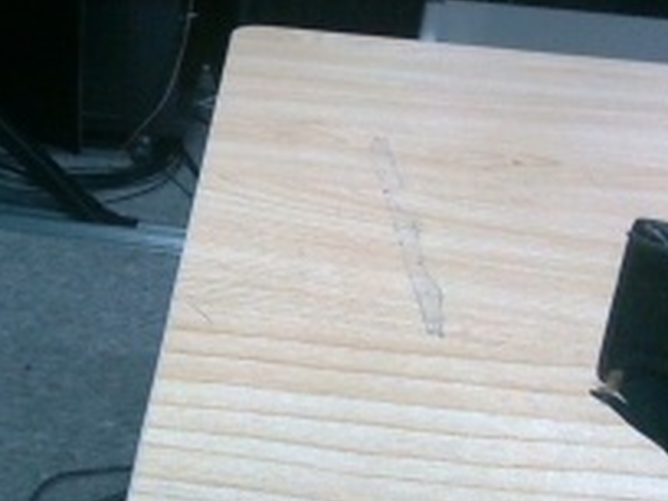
I'm wondering how far the surface at 463,83 is from the surface at 613,440.
A: 9.8 centimetres B: 5.8 centimetres C: 16.4 centimetres D: 27.5 centimetres
Answer: D
Guess how far the surface at 424,469 is from the lens.
A: 42.7 centimetres B: 20.8 centimetres
Answer: B
Which of these is closer to the viewer: the surface at 463,83 or the surface at 142,348?
A: the surface at 463,83 B: the surface at 142,348
Answer: A
distance from camera to the surface at 568,482?
A: 11.9 centimetres B: 21.5 centimetres C: 6.6 centimetres
Answer: B
camera to the surface at 574,90 distance pls
A: 228.3 centimetres B: 103.9 centimetres C: 47.3 centimetres D: 21.5 centimetres
Answer: C
